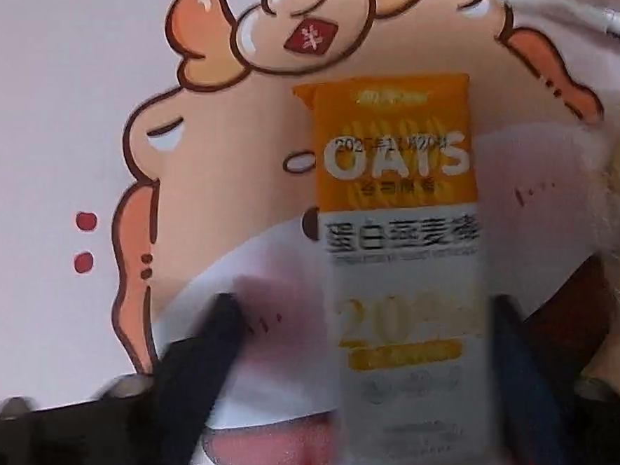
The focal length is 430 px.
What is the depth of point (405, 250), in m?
0.11
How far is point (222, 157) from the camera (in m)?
0.13
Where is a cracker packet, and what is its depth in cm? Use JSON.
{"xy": [394, 143], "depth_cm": 11.2}
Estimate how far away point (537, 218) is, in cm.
12.8
